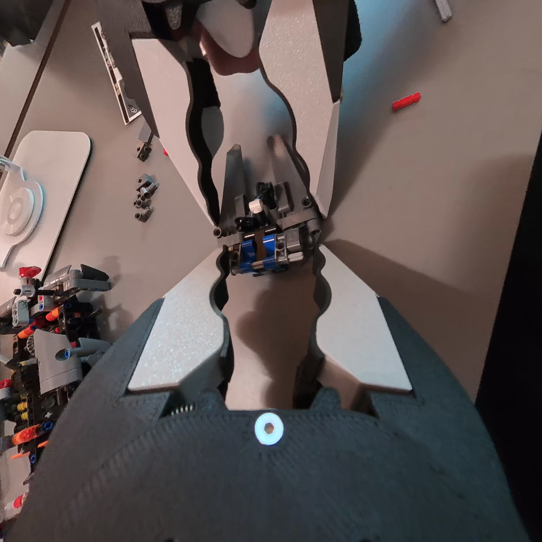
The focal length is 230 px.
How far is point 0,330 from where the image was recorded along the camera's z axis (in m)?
0.216

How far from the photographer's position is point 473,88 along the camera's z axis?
0.137m

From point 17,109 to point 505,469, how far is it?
0.660m

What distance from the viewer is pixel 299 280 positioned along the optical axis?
0.155 m

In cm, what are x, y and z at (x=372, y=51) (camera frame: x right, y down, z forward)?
(7.3, -15.8, 16.3)

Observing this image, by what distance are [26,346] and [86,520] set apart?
0.252 metres

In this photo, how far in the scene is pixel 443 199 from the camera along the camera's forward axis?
0.132m

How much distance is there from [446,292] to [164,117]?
18.0 cm

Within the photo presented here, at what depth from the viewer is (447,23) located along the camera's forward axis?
0.148 metres

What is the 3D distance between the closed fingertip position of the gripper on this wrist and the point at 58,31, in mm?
525

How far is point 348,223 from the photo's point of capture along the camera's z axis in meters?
0.150

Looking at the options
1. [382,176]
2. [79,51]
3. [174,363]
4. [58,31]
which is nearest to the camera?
[174,363]

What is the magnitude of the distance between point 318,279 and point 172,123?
114 mm

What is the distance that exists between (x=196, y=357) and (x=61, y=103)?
43.9cm

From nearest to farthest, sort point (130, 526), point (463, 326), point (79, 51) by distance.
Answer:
point (130, 526) < point (463, 326) < point (79, 51)

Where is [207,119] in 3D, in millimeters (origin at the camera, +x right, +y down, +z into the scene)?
(-40, -97, 146)

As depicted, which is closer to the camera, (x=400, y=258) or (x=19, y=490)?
(x=400, y=258)

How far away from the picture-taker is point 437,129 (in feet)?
0.459

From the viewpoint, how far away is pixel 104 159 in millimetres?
254

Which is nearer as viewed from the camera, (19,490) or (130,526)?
(130,526)

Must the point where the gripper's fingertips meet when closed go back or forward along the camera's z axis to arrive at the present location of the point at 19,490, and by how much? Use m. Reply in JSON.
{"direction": "forward", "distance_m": 0.061}

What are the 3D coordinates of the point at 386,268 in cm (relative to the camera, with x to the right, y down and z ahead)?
(7.0, -0.1, 13.7)

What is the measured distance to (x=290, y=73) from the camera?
9.9 cm

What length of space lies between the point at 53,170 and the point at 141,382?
0.358 m

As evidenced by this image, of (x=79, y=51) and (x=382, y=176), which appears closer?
(x=382, y=176)

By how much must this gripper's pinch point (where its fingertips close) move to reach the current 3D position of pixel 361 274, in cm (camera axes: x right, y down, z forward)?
(5.6, 1.8, -1.0)

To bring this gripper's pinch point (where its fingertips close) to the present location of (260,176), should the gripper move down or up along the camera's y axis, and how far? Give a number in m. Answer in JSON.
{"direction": "up", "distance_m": 0.059}
